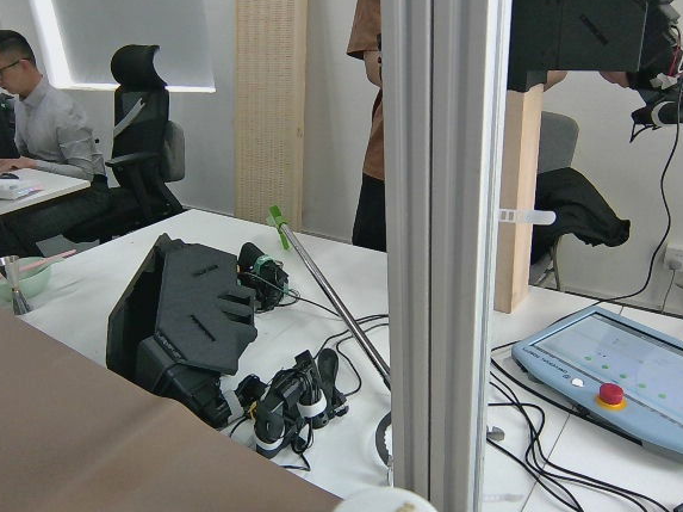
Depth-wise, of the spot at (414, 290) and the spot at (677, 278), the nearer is the spot at (414, 290).
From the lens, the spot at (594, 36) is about 76.1 centimetres away.
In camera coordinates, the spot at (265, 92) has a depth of 259.0 centimetres.
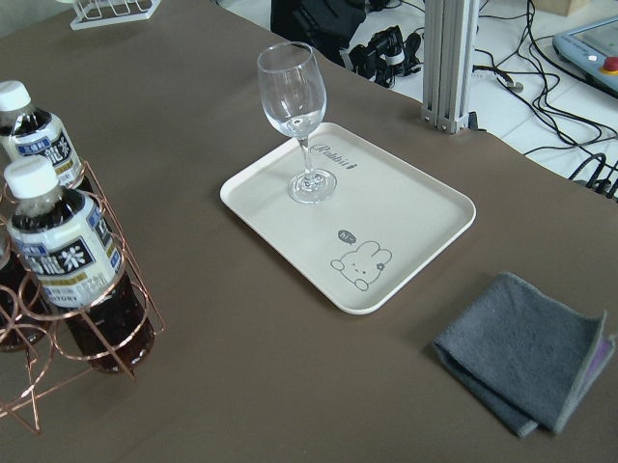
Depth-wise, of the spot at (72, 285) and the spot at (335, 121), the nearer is the spot at (72, 285).
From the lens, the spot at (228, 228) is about 61.3 centimetres away.
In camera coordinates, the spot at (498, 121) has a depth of 82.4 centimetres.
